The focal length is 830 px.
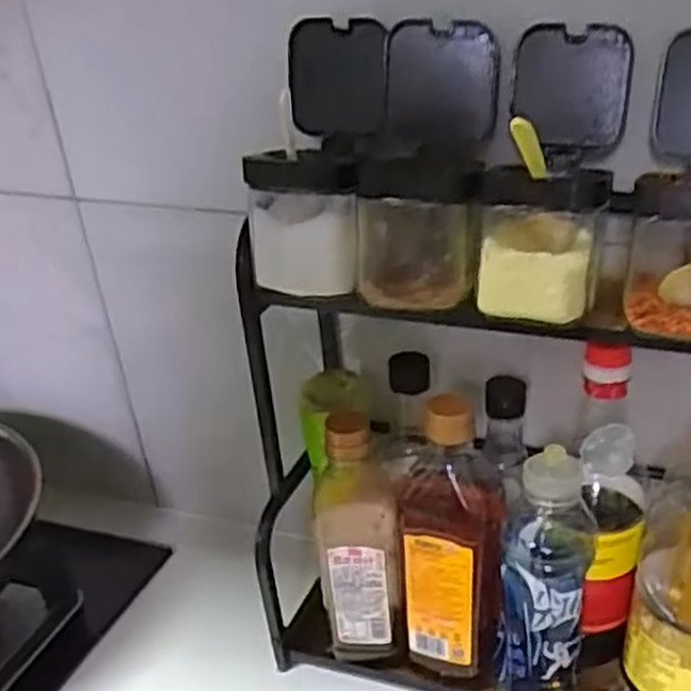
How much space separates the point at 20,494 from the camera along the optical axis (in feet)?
2.636

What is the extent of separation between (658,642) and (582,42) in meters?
0.410

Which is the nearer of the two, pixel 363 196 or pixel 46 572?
pixel 363 196

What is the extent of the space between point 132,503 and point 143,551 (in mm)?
78

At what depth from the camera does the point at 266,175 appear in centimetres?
54.3

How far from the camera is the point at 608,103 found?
530 millimetres

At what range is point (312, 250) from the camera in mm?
551

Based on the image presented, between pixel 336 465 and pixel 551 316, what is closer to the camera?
pixel 551 316

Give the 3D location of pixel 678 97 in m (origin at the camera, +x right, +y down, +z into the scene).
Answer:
(0.200, -0.148, 0.505)

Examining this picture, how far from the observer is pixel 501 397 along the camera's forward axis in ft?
2.050

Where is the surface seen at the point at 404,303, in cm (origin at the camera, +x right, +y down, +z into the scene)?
(3.8, -2.6, 53.5)

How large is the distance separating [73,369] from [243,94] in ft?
1.487

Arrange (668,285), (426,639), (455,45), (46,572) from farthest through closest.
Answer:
(46,572) → (426,639) → (455,45) → (668,285)

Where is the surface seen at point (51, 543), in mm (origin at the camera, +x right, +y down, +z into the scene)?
(-294, 200, 850)

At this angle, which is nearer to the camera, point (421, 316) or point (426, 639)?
point (421, 316)

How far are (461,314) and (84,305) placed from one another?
50.5 cm

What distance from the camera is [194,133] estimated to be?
2.409 ft

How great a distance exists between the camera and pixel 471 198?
1.692 feet

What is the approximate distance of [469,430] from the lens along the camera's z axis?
0.561m

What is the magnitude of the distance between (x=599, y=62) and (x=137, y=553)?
635 mm

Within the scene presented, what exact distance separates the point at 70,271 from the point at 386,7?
0.458 meters

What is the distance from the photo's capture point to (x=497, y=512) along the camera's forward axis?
0.612 meters

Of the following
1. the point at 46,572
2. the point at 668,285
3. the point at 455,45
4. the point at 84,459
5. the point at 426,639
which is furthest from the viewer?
the point at 84,459
